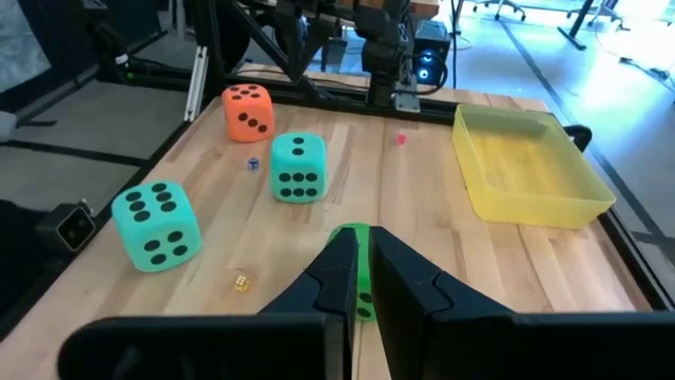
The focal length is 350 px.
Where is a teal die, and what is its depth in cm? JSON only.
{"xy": [155, 220], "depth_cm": 37.8}
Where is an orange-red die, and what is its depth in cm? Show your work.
Pixel: (247, 100)
Edges: (244, 84), (253, 140)
Size in the image = sqrt((253 - 244)**2 + (140 - 84)**2) = 57 px
Physical size ~ 10.1 cm
Depth = focal length * physical size / size in the image = 350 * 10.1 / 57 = 62.0 cm
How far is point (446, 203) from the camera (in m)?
0.55
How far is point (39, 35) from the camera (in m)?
2.17
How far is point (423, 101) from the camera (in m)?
0.76
